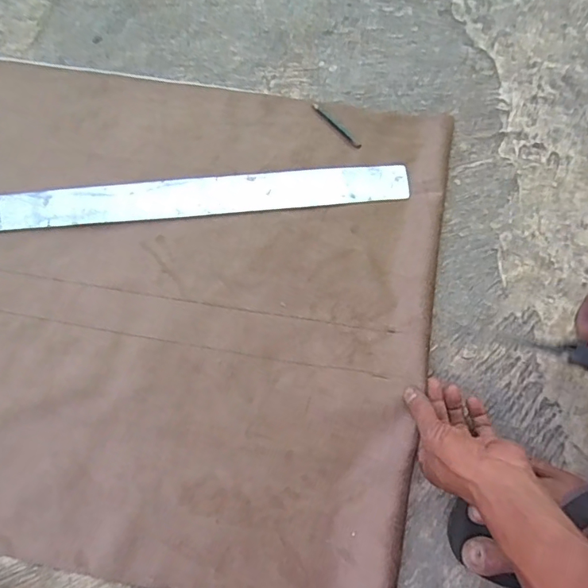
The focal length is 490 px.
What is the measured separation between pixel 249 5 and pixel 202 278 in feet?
1.31

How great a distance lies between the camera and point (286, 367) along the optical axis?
1.798ft

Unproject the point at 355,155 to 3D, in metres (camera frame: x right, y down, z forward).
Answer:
(0.078, -0.176, 0.617)

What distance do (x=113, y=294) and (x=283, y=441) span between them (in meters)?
0.26

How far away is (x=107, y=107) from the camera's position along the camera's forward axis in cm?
64.2

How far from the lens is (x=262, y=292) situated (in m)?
0.57

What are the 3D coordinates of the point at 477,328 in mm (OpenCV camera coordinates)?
(210, 40, 556)

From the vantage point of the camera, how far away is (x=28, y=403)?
0.54m

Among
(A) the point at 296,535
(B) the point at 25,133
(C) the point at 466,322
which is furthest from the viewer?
(B) the point at 25,133

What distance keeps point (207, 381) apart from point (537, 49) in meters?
0.61

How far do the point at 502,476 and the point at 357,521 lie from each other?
0.16 meters

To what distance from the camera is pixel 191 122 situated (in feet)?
2.07

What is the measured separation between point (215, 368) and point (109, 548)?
0.697ft

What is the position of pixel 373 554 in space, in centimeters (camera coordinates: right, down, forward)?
(7.8, 25.7, 47.9)

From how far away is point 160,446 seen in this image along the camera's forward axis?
0.53m

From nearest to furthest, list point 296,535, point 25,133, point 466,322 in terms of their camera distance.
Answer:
point 296,535 < point 466,322 < point 25,133

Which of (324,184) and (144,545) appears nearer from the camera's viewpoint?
(144,545)

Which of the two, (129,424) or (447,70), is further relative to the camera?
(447,70)

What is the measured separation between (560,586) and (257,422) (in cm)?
30.6

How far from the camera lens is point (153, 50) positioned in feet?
2.17

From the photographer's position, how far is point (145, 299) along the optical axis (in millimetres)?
573

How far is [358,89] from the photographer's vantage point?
648 mm
